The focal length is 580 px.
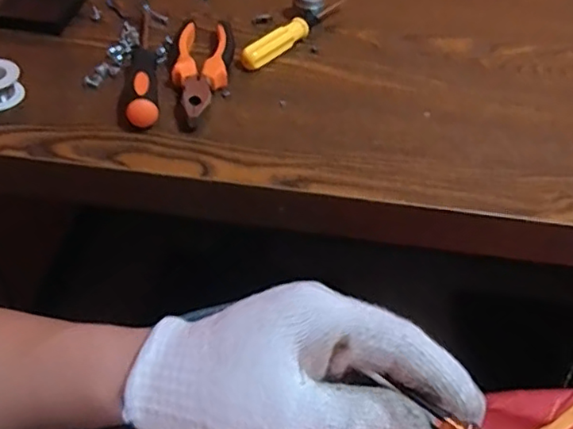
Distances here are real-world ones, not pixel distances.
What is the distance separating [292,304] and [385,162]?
208mm

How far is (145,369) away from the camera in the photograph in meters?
0.271

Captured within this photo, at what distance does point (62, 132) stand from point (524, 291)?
1031 mm

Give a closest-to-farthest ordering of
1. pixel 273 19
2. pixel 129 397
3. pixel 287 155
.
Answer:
1. pixel 129 397
2. pixel 287 155
3. pixel 273 19

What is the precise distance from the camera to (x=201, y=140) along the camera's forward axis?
1.440 feet

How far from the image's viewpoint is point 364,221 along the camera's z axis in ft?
1.426

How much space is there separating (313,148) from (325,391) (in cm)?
22.4

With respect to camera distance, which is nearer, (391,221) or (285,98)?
(391,221)

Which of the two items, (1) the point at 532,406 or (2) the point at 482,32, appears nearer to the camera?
(1) the point at 532,406

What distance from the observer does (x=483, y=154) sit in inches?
18.11

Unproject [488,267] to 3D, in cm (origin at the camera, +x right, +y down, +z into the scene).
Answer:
(41.1, 10.9, 122.1)

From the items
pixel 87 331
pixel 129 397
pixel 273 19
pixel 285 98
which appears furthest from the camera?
pixel 273 19

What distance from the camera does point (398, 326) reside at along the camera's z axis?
0.260m

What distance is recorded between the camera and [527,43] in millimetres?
588

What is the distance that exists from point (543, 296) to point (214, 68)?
0.958 meters

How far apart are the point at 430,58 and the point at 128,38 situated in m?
0.282

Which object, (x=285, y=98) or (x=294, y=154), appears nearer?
(x=294, y=154)

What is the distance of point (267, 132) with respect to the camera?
454 mm

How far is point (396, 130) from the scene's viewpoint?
478 millimetres

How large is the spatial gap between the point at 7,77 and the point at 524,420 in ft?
1.597

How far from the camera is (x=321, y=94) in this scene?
1.639 ft

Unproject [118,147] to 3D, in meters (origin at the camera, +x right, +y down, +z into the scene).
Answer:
(-0.127, -0.051, 0.429)

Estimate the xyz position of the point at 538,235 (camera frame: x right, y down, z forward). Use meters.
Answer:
(0.182, 0.015, 0.435)
